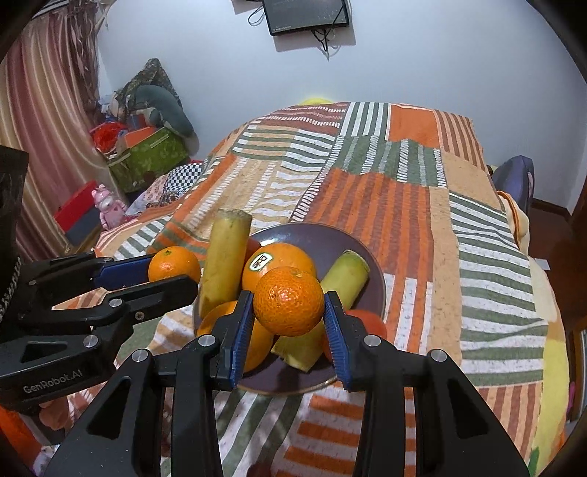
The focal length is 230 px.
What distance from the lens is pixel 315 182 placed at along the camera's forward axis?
1.105 feet

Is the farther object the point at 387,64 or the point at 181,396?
the point at 387,64

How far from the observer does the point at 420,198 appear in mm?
283

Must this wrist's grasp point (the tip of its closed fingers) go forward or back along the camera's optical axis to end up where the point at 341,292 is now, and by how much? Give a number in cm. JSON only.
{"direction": "forward", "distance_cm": 4.5}

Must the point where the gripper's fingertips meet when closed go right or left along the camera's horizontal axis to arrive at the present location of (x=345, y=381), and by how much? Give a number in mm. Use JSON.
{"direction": "right", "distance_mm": 19}

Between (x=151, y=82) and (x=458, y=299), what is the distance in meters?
1.752

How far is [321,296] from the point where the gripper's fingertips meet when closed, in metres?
0.030

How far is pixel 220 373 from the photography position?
6.4 cm

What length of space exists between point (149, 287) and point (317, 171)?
327mm

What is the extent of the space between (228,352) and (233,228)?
13.1 cm

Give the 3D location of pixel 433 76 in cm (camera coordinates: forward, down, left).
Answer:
(70.9, -82.3, -72.2)

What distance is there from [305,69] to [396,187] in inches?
39.90

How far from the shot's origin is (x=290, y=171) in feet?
1.262

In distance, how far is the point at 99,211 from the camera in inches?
28.24

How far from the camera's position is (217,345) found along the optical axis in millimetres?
73

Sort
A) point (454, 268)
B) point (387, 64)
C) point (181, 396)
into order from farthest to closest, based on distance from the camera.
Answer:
point (387, 64), point (454, 268), point (181, 396)

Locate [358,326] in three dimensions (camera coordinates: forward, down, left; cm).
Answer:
(8.6, 3.4, -2.9)

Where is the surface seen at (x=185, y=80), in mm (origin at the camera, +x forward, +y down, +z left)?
(1069, -1048, 652)

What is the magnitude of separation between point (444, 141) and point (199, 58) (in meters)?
1.373

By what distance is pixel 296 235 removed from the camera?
10.43 inches

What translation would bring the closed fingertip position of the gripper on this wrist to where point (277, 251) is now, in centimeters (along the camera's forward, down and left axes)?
(6.1, -3.0, 0.9)

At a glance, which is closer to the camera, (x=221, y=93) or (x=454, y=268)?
(x=454, y=268)

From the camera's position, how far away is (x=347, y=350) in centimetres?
7.3

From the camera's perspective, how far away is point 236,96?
1.112 metres

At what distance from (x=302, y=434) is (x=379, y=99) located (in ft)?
4.172

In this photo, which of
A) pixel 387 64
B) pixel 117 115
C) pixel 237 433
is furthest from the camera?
pixel 117 115
